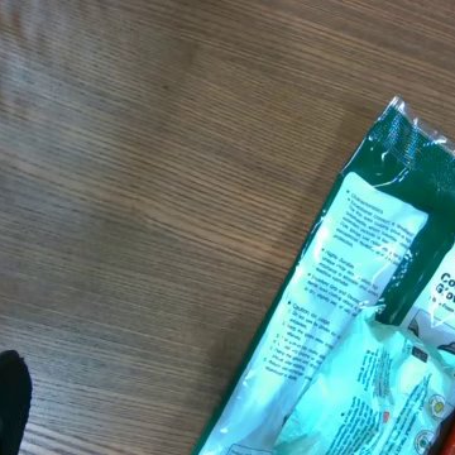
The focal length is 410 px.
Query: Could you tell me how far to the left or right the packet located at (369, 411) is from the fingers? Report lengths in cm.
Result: Right by 5.3 cm
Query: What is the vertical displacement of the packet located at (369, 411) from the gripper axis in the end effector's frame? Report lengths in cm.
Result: Down by 9.5 cm
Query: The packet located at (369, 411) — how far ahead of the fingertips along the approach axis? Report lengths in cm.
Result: 6.8 cm
